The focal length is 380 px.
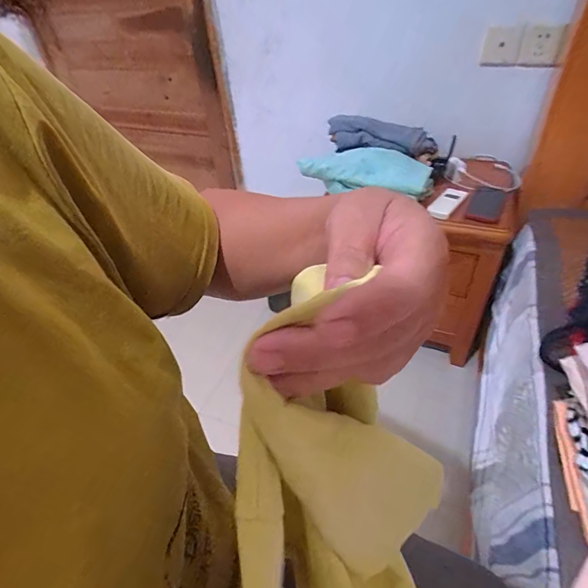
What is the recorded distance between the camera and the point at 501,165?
110.4cm

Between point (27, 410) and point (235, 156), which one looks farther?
point (235, 156)

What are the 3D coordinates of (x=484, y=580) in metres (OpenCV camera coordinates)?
(0.223, 0.334, 0.442)

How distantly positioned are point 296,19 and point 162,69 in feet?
1.879

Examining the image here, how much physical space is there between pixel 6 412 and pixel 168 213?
158mm

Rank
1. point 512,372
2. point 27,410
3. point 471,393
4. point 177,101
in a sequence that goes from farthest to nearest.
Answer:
point 177,101, point 471,393, point 512,372, point 27,410

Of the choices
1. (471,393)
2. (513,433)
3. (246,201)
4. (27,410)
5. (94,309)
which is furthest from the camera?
(471,393)

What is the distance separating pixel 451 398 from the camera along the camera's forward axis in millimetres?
1240

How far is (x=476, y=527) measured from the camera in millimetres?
615

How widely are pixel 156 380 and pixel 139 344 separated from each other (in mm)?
24

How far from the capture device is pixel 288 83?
1.309m

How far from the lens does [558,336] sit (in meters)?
0.582

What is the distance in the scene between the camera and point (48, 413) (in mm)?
154

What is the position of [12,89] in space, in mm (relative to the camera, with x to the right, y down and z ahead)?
(-118, -86, 159)

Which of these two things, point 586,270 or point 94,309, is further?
point 586,270

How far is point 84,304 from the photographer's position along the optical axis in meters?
0.178

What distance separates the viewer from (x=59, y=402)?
0.158m

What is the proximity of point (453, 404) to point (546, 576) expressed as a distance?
0.854 metres

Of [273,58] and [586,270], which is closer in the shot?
[586,270]

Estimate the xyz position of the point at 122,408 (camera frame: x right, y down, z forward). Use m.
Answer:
(-0.084, 0.056, 0.186)

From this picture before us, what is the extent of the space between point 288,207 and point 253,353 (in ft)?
0.598

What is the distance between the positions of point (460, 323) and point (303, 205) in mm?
967

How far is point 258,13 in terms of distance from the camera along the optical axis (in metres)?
1.209
